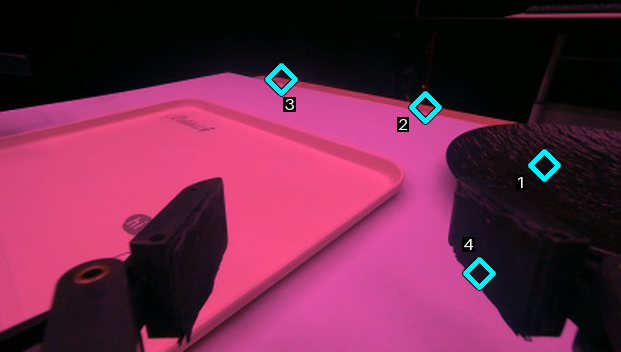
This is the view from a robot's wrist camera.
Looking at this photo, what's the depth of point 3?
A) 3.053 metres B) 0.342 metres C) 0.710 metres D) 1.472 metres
C)
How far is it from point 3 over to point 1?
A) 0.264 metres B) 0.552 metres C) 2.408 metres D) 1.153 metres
B)
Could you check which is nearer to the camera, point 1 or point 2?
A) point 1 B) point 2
A)
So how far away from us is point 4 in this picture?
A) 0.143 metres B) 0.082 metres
B)
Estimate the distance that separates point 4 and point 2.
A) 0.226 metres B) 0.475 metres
B)
